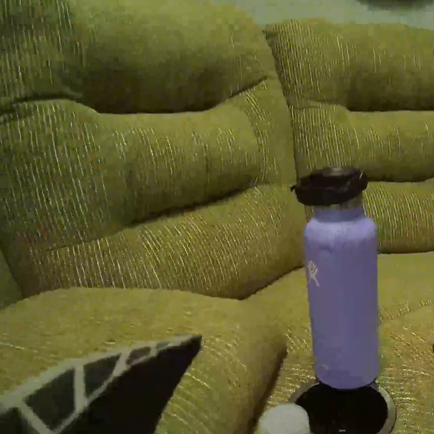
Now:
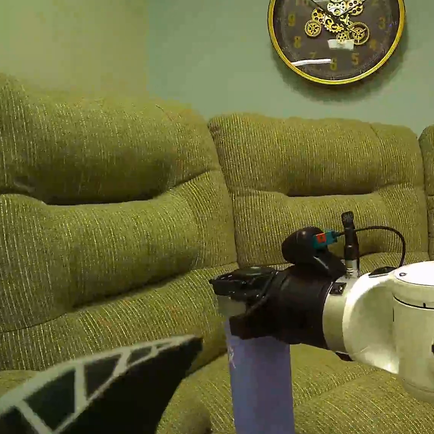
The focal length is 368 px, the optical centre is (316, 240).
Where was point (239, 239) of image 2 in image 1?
[299, 155]
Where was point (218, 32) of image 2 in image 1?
out of view
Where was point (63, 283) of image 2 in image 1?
[119, 196]
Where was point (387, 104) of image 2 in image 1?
out of view
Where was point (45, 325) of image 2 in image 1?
[102, 241]
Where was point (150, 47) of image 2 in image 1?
out of view
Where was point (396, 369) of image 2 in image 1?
moved
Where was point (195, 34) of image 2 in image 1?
out of view
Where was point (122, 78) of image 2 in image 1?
out of view
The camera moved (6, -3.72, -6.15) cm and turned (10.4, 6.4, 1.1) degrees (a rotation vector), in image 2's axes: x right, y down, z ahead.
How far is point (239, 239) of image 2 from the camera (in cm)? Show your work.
Same point in image 1: (299, 155)
Lens distortion: small
With the camera's turn undone = (299, 155) rotated by (-10.4, -6.4, -1.1) degrees = (257, 223)
Parallax in x = 257 − 239 = 18 px
Pixels from centre = 257 − 316 = -59 px
Depth = (focal length × move right − pixels from centre × move ahead) / parallax = (368 × 6 − (-59) × (-6.15)) / 18 = (2208 − 362.85) / 18 = 1845.15 / 18 = 102.5 cm
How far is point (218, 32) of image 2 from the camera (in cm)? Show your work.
Same point in image 1: out of view, so can't triangulate
Depth by eye ≈ 167.7 cm
